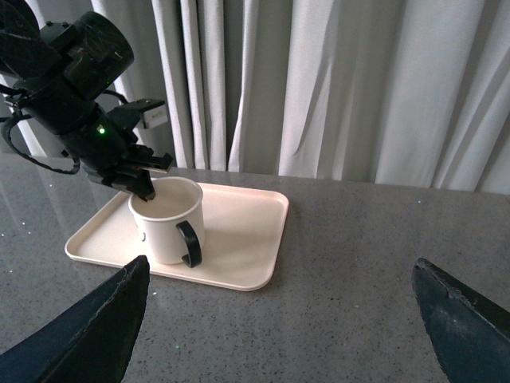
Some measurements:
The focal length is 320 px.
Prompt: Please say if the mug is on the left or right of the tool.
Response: left

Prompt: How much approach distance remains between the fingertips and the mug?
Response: about 23 cm

